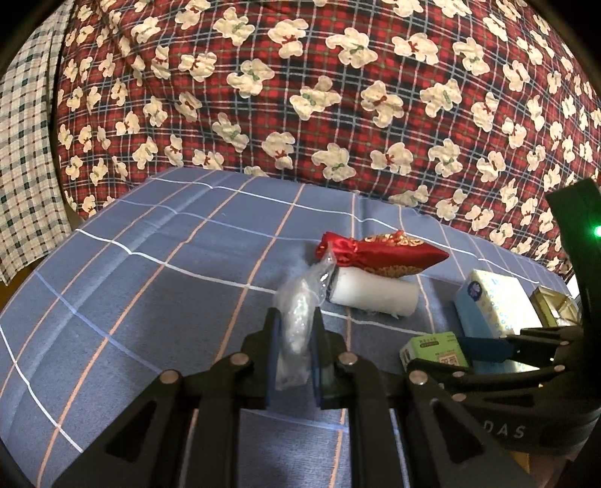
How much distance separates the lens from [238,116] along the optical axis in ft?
1.07

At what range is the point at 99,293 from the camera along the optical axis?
0.15 metres

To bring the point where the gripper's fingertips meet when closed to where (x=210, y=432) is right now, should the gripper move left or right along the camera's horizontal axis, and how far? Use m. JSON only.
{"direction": "left", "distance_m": 0.022}

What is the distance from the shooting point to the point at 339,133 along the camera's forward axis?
32.0cm

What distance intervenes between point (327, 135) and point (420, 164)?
167mm

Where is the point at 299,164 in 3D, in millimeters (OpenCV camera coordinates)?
(9, -160, 376)

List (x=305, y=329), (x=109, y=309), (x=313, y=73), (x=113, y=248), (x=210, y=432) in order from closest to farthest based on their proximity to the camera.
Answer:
1. (x=210, y=432)
2. (x=305, y=329)
3. (x=109, y=309)
4. (x=113, y=248)
5. (x=313, y=73)

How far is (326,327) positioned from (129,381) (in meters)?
0.15

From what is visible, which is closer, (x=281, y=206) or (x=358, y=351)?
(x=358, y=351)

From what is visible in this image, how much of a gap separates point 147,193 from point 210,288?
9.62 inches

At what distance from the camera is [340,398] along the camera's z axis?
65 mm

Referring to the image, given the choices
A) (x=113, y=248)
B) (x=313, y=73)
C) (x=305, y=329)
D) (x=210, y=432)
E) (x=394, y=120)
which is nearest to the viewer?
(x=210, y=432)

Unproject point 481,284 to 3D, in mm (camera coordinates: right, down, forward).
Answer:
(184, 27, 169)

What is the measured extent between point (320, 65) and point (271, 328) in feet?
1.15

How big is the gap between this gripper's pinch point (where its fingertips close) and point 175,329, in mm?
93

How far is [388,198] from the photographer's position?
38.6 cm

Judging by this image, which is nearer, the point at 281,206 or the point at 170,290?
the point at 170,290

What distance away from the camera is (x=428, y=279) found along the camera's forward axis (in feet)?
0.80

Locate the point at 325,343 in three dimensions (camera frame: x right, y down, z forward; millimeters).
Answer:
(13, 35, 88)

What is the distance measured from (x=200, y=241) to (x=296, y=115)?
243mm

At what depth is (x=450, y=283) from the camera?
0.798 ft

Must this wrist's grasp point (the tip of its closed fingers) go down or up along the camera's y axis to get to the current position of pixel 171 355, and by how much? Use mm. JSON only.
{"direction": "down", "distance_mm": 34}

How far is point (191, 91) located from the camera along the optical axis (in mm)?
299

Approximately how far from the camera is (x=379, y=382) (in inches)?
2.52

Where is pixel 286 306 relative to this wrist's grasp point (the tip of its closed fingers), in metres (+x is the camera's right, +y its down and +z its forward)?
(-0.004, -0.010, -0.020)

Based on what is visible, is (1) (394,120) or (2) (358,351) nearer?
(2) (358,351)

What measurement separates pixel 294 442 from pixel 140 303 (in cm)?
15.7
